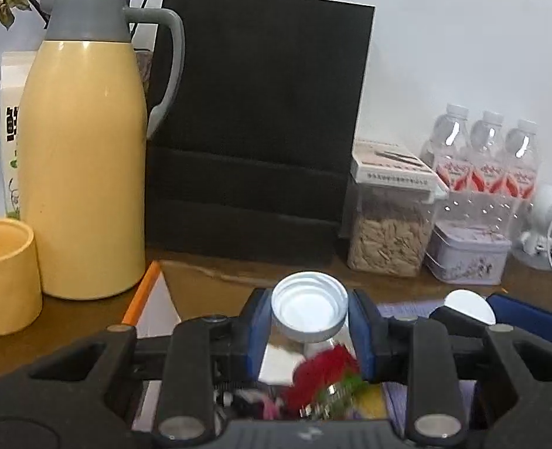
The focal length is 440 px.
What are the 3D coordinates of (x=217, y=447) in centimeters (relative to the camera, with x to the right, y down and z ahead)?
(-0.9, 3.3, 5.8)

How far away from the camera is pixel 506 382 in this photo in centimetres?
7.2

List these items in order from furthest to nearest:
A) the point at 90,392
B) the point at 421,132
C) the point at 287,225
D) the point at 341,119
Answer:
the point at 421,132, the point at 287,225, the point at 341,119, the point at 90,392

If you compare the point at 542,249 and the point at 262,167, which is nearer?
the point at 262,167

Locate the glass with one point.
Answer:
(318, 408)

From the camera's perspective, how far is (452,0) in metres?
0.543

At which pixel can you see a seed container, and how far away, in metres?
[391,223], 0.530 metres

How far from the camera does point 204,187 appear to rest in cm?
53.1

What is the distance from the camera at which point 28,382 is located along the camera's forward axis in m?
0.069

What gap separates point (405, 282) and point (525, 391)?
50.2 centimetres

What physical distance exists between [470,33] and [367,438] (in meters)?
0.652

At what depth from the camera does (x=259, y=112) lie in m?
0.502

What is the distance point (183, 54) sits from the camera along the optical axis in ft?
1.275

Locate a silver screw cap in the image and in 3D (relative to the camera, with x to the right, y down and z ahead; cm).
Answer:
(310, 308), at (1.2, 3.0, 15.2)

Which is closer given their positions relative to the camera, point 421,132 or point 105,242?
point 105,242

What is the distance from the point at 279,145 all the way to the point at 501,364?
1.490 feet

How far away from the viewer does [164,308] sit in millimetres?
360

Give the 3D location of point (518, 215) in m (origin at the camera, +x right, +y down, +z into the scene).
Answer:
(0.384, -0.009, 0.622)

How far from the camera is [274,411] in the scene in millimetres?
239

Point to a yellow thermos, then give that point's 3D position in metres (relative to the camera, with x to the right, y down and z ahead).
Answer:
(86, 164), at (-0.174, -0.052, 0.371)

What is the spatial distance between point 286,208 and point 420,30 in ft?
1.059
